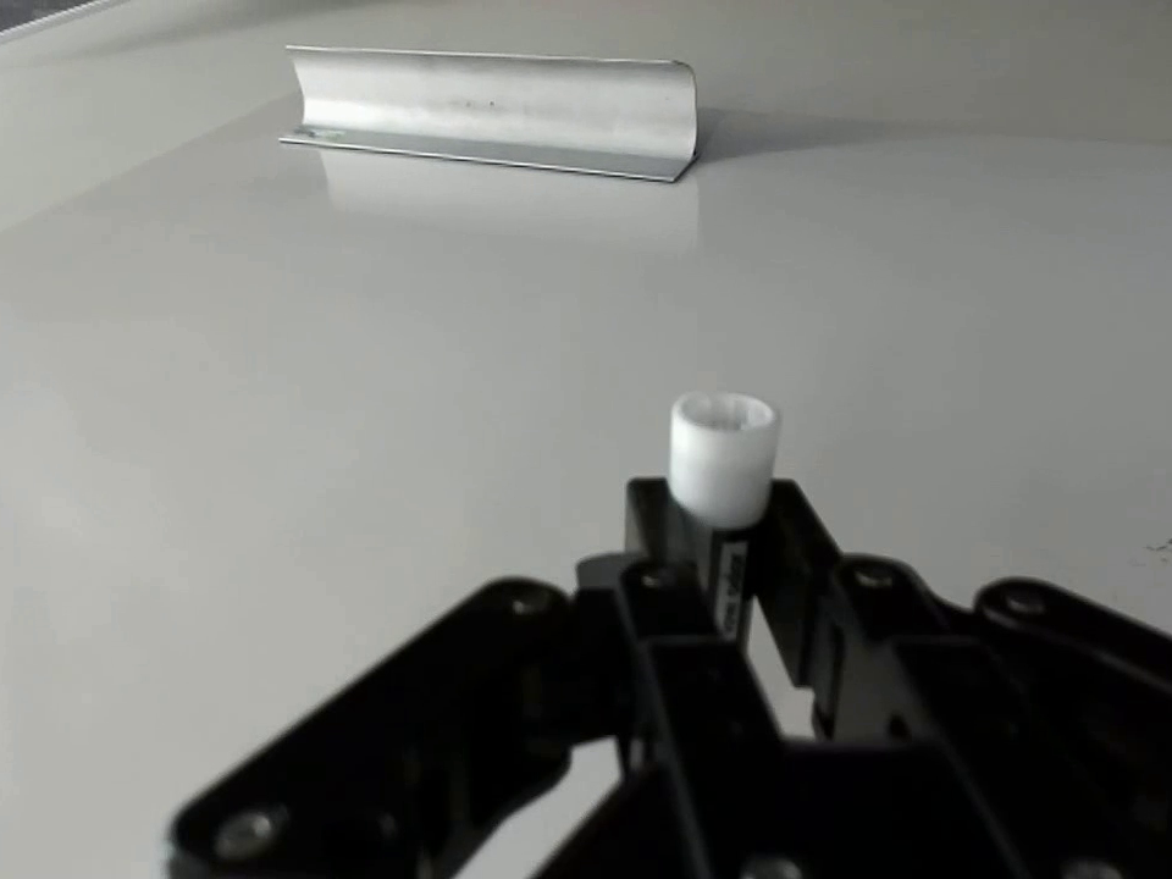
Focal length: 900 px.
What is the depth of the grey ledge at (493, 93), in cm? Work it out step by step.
Physical size ~ 6.5 cm
Endpoints: (490, 164), (495, 54)
Apparent size = sqrt((495 - 490)**2 + (164 - 54)**2) = 110 px
Distance = focal length * physical size / apparent size = 900 * 6.5 / 110 = 53.2 cm
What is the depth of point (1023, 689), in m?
0.114
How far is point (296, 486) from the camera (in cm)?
33.1
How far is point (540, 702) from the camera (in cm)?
11.8
